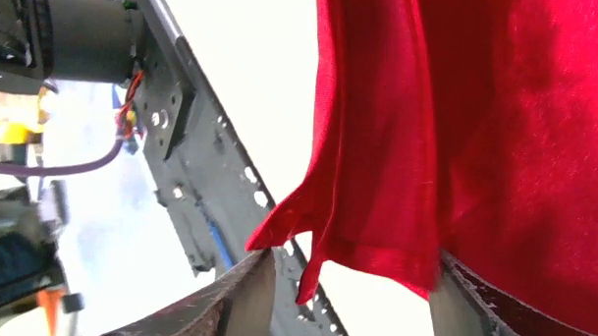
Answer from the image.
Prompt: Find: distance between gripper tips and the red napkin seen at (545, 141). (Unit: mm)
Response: 73

